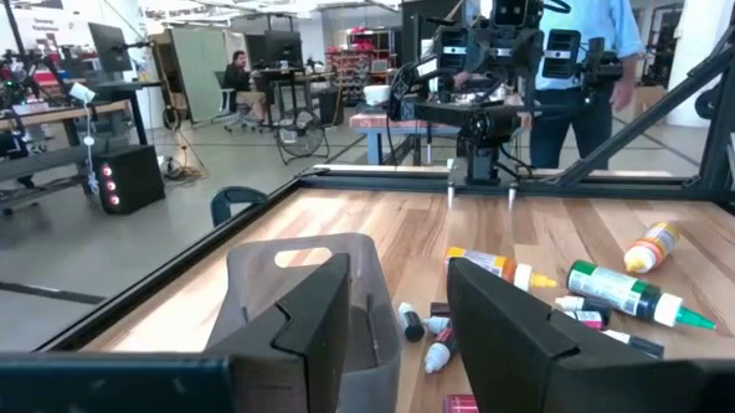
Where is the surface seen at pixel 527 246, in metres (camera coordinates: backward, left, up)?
(-0.531, -0.212, -0.052)

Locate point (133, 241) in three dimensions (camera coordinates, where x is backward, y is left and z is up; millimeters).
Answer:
(-2707, 1579, -233)

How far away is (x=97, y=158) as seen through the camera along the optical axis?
121.35 inches

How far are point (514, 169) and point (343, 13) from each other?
16.536ft

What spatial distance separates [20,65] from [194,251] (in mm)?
3741

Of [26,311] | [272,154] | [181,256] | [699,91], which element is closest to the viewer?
[181,256]

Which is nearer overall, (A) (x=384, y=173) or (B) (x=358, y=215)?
(B) (x=358, y=215)

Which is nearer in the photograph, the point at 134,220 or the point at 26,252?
the point at 26,252

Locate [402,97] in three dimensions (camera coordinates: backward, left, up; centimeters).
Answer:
(-86.8, -7.6, 23.6)

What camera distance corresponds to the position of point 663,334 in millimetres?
350

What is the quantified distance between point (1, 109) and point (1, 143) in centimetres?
23.8

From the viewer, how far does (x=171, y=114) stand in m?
5.013

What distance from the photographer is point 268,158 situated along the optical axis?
14.967 ft

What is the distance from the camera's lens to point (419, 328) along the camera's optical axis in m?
0.364

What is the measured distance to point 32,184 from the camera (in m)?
3.238

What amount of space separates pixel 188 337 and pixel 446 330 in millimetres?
248

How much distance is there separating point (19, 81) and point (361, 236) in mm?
3786

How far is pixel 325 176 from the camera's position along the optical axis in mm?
861

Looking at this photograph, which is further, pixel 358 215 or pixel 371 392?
pixel 358 215

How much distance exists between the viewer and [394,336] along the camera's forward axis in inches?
10.41

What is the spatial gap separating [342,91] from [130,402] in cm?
547.5

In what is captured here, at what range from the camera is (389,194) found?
768mm

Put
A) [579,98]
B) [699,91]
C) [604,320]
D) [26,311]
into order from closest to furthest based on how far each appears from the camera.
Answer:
[604,320]
[699,91]
[579,98]
[26,311]
